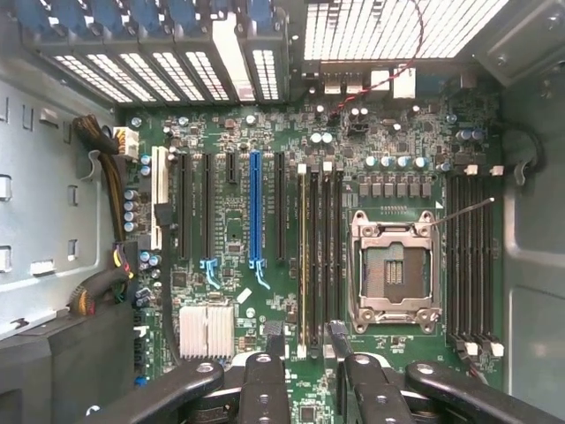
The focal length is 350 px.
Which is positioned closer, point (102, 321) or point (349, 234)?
point (102, 321)

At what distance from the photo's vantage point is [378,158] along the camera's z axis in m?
0.295

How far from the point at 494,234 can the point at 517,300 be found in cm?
5.5

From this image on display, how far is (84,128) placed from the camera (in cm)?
23.5

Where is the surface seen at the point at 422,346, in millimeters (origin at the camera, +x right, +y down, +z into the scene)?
(119, 110, 293)

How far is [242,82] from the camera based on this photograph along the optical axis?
9.95 inches

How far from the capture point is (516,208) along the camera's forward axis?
28.2 centimetres

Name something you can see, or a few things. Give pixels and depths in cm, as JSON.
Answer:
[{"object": "module", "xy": [302, 256], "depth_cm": 29.5}, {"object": "empty CPU socket", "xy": [393, 269], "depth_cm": 29.2}, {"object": "blue connector", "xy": [257, 208], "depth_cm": 29.0}]

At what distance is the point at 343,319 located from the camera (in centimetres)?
29.3

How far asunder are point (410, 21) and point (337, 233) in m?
0.161

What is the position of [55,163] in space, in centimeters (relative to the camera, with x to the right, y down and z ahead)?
(-14.9, -3.5, 22.6)

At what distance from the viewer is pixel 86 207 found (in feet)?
0.859

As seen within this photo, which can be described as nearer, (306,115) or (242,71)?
(242,71)

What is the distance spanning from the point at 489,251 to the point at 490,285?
2.9 cm

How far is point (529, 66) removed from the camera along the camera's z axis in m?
0.217

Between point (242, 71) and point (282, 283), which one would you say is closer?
point (242, 71)

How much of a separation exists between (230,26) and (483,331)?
298mm

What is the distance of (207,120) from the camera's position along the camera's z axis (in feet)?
0.991
